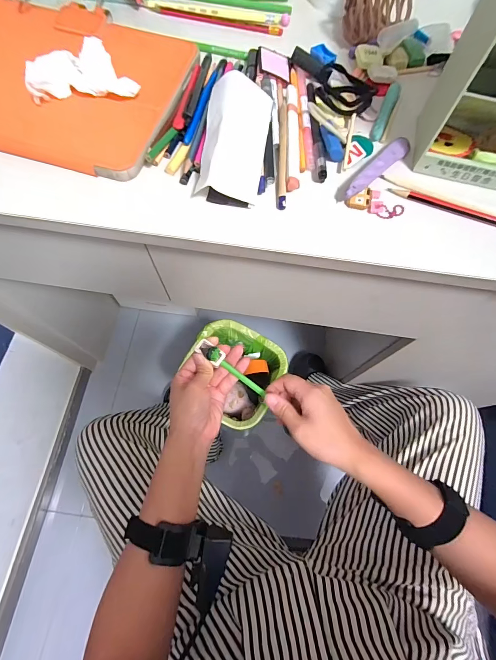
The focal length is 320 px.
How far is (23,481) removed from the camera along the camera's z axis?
77.1 cm

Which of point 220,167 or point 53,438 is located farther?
point 53,438

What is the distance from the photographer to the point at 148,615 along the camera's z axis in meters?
0.282

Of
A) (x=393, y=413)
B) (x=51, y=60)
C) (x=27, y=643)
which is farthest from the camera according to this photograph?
(x=27, y=643)

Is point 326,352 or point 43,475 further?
point 326,352

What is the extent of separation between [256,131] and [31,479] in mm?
935

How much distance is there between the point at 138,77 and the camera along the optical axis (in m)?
0.336

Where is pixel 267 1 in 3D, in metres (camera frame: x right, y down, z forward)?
(0.025, -0.421, 0.404)

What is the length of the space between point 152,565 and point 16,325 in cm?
60.7

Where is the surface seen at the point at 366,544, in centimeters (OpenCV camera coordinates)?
(16.8, 30.5, 44.8)

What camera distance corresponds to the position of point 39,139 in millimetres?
315

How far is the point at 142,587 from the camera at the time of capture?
0.295m

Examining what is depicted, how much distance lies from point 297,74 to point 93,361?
92.3 centimetres

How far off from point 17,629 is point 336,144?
127.8 cm

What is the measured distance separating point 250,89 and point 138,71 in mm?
134

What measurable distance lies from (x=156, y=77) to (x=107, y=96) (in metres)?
0.058

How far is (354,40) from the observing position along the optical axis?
0.375 m

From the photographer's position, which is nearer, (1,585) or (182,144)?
(182,144)

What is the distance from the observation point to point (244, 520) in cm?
49.7

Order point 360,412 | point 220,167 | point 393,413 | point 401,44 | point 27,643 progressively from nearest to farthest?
1. point 220,167
2. point 401,44
3. point 393,413
4. point 360,412
5. point 27,643

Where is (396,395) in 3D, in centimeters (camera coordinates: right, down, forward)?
(30.3, 13.4, 64.2)

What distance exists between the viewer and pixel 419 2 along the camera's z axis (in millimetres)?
446

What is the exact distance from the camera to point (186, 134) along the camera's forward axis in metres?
0.312
